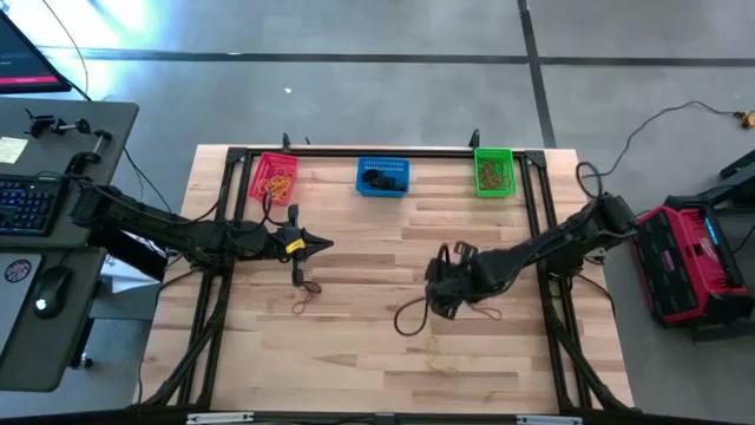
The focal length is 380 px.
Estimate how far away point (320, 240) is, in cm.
86.1
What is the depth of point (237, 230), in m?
0.729
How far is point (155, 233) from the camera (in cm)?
83.2
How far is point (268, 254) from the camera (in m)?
0.809
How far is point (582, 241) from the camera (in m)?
0.648
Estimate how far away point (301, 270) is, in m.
0.810
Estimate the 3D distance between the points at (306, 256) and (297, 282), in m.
0.060
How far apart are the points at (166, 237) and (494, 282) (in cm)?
71.5
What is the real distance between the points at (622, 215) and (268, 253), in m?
0.689
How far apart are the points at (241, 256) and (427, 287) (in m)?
0.399
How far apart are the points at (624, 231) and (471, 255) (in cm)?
31.5
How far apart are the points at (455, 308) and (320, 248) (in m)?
0.339
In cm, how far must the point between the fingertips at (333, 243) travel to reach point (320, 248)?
3.7
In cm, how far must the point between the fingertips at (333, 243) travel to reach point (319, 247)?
3.8
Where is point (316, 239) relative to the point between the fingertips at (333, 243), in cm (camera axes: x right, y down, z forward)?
-3.5, -1.2, -2.1
